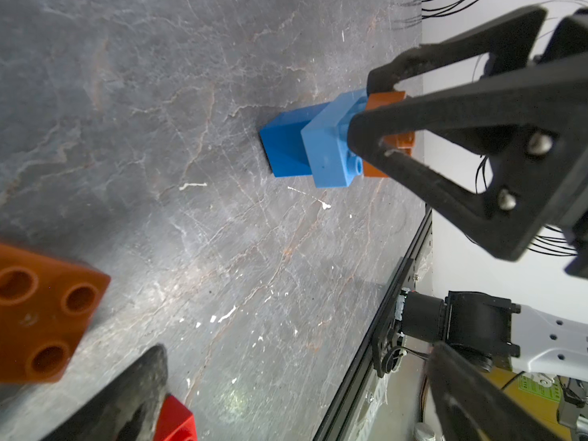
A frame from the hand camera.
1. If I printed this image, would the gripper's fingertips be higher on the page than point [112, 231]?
no
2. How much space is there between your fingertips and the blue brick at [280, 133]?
approximately 4.5 inches
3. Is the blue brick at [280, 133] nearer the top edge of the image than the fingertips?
yes
